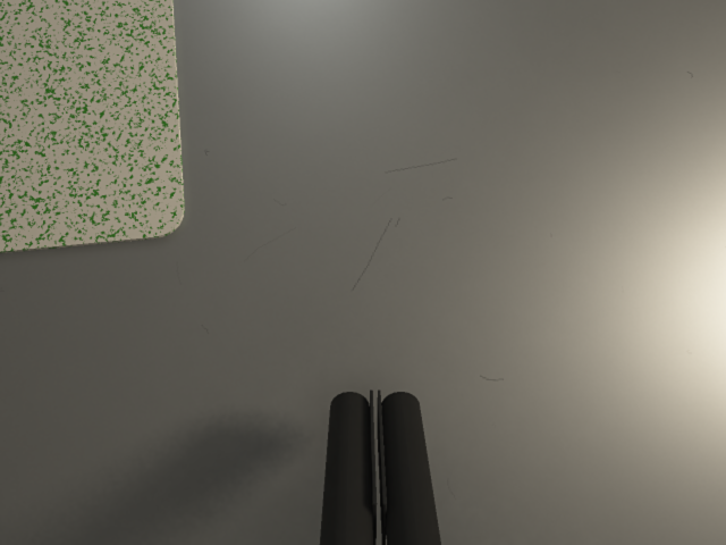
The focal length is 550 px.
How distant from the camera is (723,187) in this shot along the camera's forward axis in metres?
0.18

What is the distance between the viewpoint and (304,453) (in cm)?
14.8

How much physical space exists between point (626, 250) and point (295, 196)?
10.1 centimetres

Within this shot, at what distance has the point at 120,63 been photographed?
0.554 feet

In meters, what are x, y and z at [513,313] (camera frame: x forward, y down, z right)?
(0.161, 0.012, 0.044)

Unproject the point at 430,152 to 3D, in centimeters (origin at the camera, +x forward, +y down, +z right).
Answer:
(17.1, -3.7, 2.1)

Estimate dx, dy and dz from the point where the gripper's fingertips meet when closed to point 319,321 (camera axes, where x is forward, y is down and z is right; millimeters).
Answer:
(25, -18, -15)

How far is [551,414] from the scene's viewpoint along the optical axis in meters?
0.15

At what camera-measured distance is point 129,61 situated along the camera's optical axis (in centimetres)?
16.9

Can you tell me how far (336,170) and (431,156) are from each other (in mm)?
30

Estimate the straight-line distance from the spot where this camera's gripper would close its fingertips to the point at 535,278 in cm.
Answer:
6.6

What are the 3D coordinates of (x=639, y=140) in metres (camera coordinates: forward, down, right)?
(0.177, -0.042, 0.088)

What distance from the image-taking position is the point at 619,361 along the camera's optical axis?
160 millimetres

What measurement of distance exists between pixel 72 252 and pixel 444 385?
0.11 metres

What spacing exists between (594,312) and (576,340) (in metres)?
0.01

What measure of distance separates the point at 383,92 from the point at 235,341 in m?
0.09

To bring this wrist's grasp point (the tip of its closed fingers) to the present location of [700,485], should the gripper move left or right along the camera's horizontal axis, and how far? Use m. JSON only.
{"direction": "right", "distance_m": 0.091}

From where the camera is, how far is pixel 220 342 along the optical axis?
0.15 metres

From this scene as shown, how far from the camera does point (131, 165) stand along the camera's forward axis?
0.16 meters

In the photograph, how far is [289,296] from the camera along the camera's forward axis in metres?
0.16
